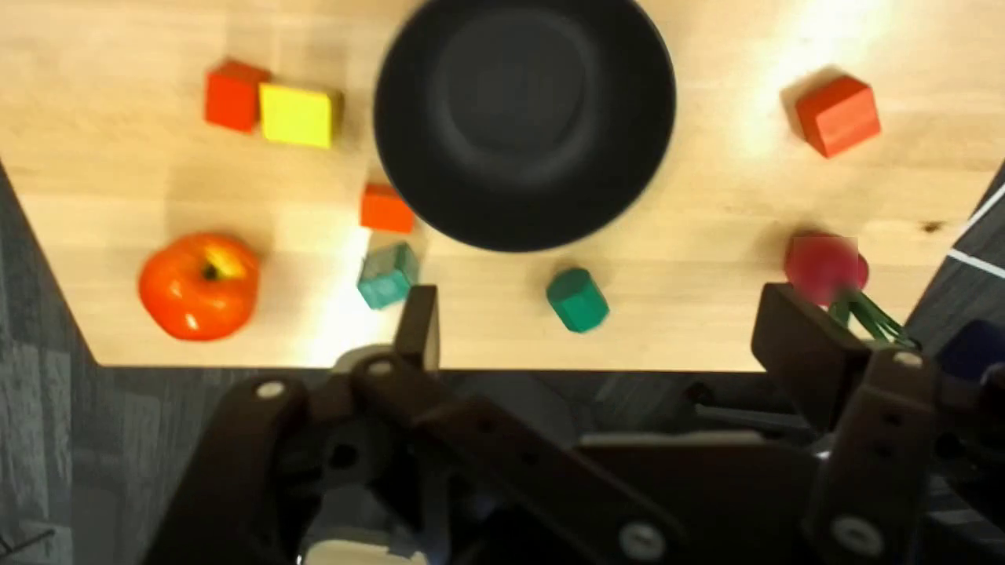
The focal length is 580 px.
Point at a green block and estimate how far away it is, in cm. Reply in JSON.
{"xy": [578, 300], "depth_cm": 43.5}
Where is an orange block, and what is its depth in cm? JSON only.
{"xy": [386, 209], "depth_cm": 40.2}
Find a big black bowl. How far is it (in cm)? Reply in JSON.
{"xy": [522, 87], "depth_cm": 37.1}
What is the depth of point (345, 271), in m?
0.453
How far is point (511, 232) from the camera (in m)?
0.382
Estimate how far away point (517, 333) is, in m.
0.499
